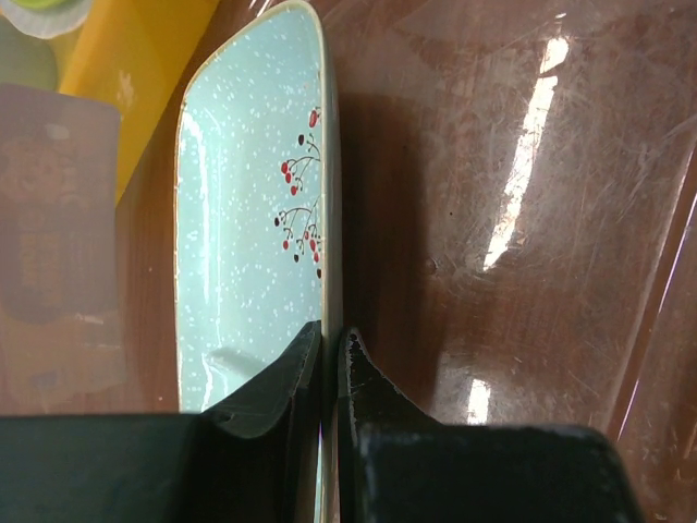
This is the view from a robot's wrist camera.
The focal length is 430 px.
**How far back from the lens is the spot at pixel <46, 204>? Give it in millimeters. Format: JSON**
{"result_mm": 190}

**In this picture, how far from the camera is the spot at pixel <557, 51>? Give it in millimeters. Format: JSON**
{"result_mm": 160}

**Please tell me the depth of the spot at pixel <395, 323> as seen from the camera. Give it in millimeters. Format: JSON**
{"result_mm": 197}

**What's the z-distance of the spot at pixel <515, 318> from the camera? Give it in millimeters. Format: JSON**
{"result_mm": 173}

